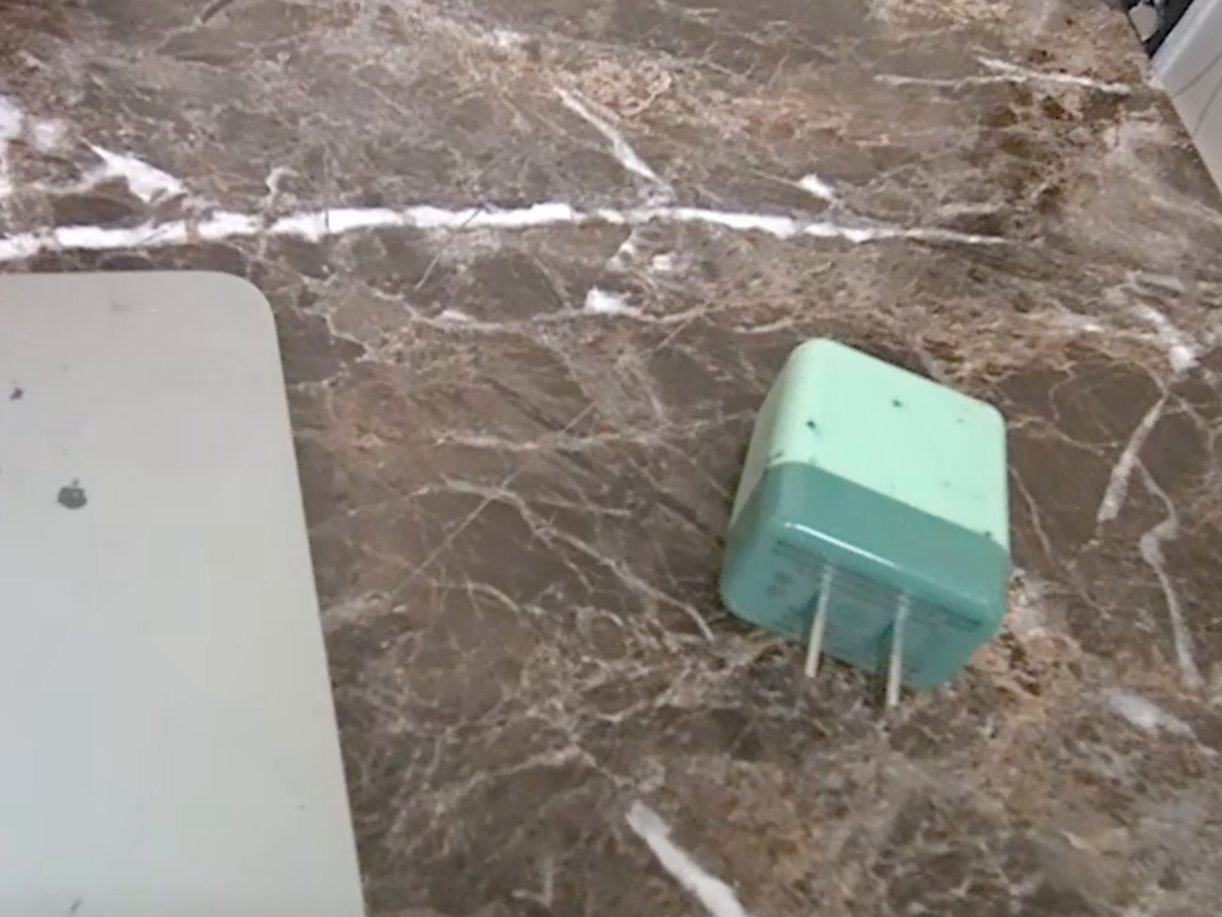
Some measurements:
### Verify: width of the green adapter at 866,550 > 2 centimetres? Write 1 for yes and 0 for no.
1

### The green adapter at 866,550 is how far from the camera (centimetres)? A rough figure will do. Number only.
18

